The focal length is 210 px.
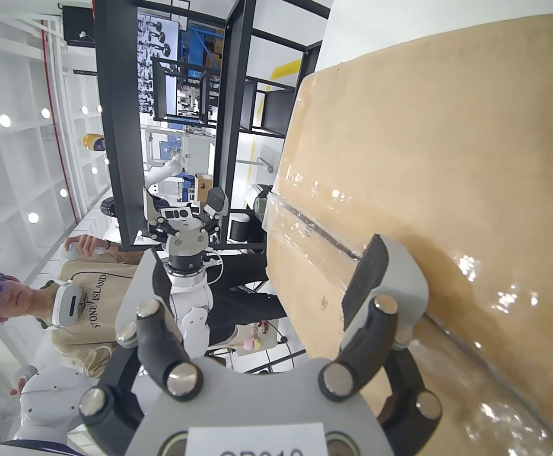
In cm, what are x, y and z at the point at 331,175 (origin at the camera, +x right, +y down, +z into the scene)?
(4.4, -3.9, 15.1)

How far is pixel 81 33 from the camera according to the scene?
233.4 cm

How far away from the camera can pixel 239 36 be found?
19.75 inches

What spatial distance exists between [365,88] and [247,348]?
144.4 centimetres

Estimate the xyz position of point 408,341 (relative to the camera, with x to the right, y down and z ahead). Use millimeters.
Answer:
(49, 39, 73)

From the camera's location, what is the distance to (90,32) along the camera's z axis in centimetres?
235.3

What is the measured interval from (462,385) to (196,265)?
36.8cm

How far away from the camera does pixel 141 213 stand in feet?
2.684

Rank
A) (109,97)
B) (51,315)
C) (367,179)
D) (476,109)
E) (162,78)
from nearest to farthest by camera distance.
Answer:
(476,109) → (367,179) → (109,97) → (51,315) → (162,78)

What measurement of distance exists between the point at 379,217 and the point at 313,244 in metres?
0.073

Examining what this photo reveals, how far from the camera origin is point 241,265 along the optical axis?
0.951 m

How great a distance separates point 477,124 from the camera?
0.256 ft

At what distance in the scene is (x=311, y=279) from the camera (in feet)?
0.613

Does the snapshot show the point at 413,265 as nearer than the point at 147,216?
Yes

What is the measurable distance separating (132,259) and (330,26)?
3.221 feet

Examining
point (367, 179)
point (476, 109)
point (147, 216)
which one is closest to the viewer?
point (476, 109)

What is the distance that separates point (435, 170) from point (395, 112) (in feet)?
0.126

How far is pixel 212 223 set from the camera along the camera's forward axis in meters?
0.367

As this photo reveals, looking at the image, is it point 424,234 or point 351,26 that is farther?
point 351,26

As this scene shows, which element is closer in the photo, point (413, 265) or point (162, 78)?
point (413, 265)

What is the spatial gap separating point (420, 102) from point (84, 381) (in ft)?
2.203

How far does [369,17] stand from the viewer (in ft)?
1.023

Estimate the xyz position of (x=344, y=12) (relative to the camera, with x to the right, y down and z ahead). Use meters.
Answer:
(0.144, -0.422, 0.365)
